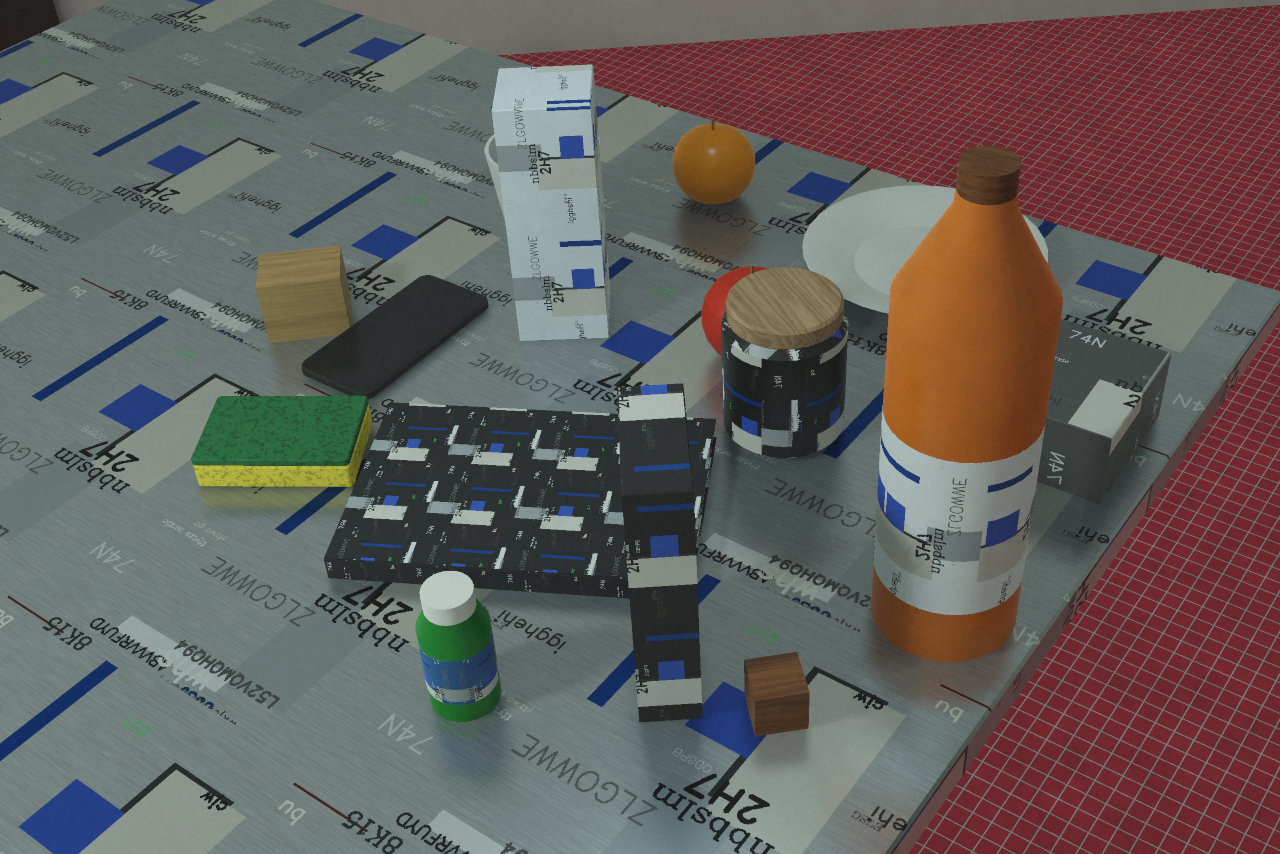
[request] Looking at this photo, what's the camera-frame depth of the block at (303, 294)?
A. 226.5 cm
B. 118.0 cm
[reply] B
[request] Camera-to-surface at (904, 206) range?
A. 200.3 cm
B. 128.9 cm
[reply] B
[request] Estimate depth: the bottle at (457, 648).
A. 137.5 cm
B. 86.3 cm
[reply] B
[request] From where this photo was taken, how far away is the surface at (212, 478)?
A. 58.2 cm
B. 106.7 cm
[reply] B
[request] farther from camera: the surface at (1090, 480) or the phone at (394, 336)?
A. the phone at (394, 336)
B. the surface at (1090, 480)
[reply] A
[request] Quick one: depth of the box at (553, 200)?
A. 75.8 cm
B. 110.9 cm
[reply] B
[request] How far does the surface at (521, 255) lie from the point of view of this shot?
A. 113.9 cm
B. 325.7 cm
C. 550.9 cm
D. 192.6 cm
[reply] A
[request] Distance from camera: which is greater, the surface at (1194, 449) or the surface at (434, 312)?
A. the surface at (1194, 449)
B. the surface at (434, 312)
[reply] A
